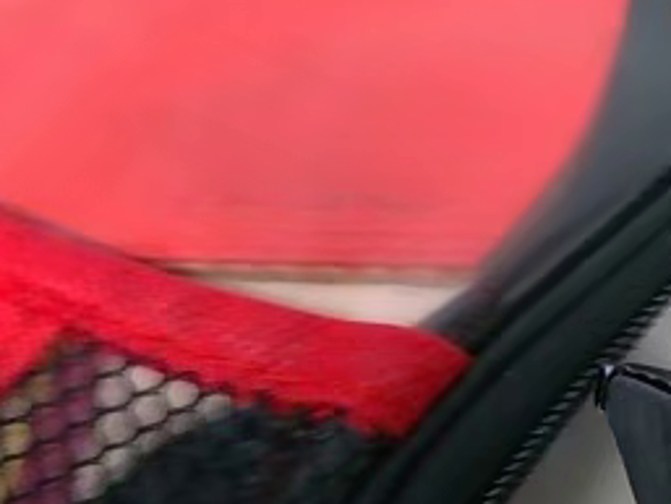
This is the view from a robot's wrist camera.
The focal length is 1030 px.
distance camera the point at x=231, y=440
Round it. 10 cm
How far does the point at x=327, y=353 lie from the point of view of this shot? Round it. 10 cm
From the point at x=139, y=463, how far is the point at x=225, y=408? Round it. 1 cm
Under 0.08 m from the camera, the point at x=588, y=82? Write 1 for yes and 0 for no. 0
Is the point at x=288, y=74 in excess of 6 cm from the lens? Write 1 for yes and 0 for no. 1
